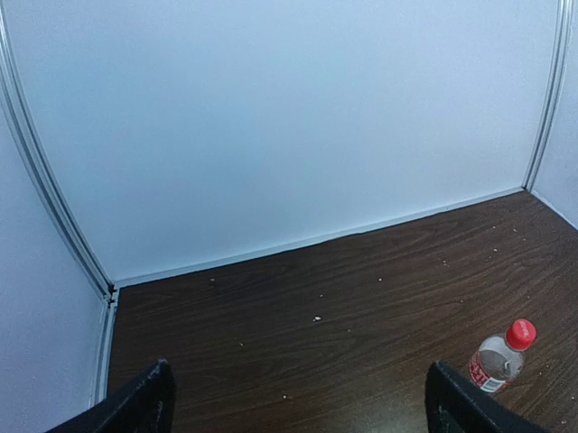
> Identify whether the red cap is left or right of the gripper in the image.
Right, judging by the image.
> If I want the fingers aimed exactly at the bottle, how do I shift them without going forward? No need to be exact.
Go 22 centimetres to the right and 16 centimetres down.
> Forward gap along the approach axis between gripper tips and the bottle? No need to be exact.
About 12 centimetres along the axis.
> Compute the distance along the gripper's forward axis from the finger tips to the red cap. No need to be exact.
11 centimetres.
